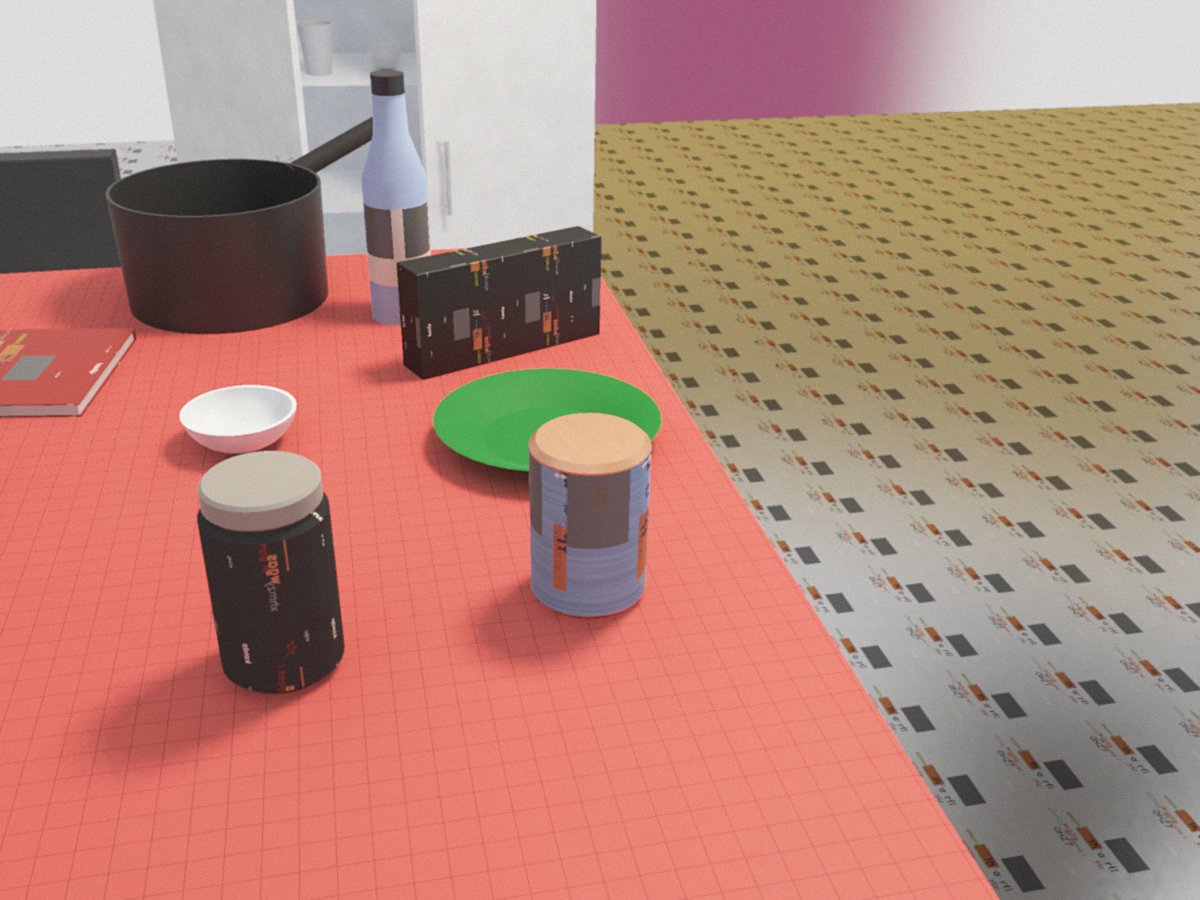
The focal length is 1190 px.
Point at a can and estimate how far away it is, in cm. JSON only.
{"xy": [589, 514], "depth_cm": 69.9}
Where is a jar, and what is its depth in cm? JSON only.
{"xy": [271, 570], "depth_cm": 62.8}
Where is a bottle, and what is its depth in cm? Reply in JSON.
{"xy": [392, 196], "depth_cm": 108.9}
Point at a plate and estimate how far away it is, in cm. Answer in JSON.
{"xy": [527, 403], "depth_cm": 99.0}
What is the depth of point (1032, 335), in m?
3.37
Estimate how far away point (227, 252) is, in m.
1.09
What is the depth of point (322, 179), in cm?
271.6
